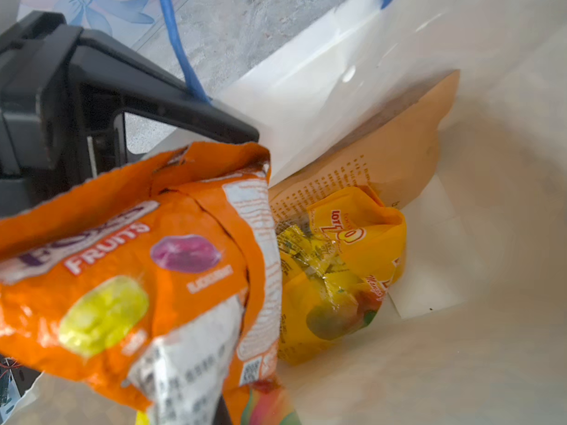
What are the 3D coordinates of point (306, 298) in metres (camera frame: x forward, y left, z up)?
(0.294, -0.017, -0.074)

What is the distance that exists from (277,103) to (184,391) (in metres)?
0.114

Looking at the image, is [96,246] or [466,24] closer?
[96,246]

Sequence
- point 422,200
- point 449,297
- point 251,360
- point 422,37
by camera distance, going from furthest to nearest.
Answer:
point 422,200 > point 449,297 > point 422,37 > point 251,360

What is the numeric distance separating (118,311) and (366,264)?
24.9cm

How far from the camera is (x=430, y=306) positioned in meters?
0.374

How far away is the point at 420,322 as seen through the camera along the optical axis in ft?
1.174

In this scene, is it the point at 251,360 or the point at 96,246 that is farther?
the point at 251,360

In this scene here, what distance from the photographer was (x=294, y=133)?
155 millimetres

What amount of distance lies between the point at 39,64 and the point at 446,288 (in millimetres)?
398

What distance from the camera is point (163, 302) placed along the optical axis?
5.8 cm

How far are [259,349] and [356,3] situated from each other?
115mm

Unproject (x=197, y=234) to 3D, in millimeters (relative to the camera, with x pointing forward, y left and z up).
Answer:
(75, 22, -5)

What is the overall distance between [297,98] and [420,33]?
65mm

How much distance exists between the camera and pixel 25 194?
0.251 ft

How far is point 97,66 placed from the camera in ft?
0.305

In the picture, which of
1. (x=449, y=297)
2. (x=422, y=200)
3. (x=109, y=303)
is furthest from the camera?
(x=422, y=200)

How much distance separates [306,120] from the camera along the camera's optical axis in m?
0.152

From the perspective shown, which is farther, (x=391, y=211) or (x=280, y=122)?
(x=391, y=211)

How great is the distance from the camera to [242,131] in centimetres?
13.6

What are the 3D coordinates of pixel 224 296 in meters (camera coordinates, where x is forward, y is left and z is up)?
(0.070, 0.014, -0.018)

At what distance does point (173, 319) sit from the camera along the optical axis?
0.189 ft
